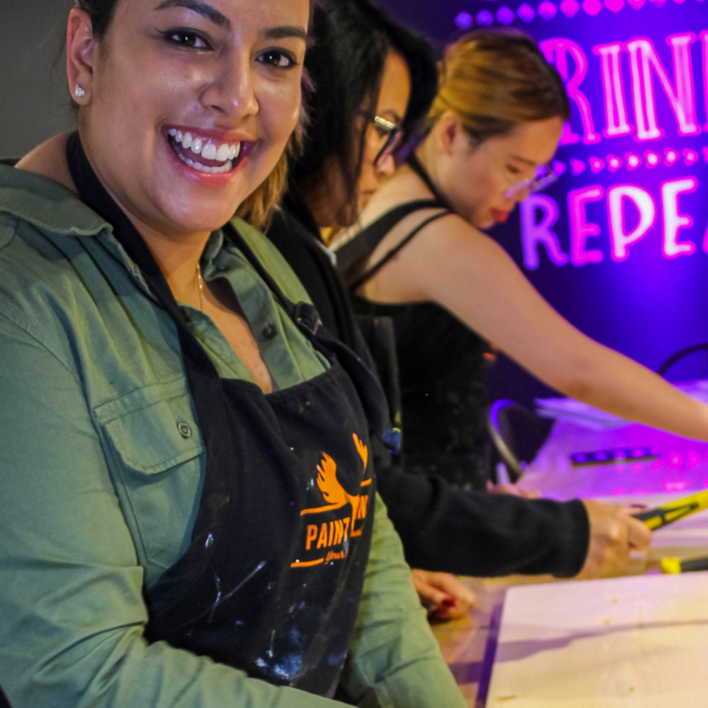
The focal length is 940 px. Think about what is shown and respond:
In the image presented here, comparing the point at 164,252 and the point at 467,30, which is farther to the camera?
the point at 467,30

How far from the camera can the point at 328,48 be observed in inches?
49.2

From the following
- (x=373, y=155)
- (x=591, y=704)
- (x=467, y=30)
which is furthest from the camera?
(x=467, y=30)

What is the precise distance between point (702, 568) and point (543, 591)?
24 centimetres

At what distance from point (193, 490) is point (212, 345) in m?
0.15

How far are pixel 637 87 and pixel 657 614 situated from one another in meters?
0.86

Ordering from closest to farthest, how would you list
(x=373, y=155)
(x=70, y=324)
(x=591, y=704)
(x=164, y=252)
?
(x=70, y=324) → (x=164, y=252) → (x=591, y=704) → (x=373, y=155)

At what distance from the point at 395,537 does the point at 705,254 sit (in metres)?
0.85

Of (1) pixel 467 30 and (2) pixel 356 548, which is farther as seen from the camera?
(1) pixel 467 30

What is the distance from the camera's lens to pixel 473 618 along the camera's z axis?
1.29 meters

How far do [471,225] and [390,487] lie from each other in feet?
1.84

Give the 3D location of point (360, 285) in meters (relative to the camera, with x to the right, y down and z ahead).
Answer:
(0.01, -0.11, 1.53)

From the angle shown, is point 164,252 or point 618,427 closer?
point 164,252

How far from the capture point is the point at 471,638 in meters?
1.24

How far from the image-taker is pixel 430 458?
5.50 ft

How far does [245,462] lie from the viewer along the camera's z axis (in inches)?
29.7

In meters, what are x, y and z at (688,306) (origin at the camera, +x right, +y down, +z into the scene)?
(0.58, -0.08, 1.63)

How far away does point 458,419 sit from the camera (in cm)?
166

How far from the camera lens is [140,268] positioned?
0.76 m

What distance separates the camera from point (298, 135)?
1111 mm

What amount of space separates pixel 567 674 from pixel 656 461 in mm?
742

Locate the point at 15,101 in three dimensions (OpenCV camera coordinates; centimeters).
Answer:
(-48, -36, 135)

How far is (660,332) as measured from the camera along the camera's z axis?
1.64 metres
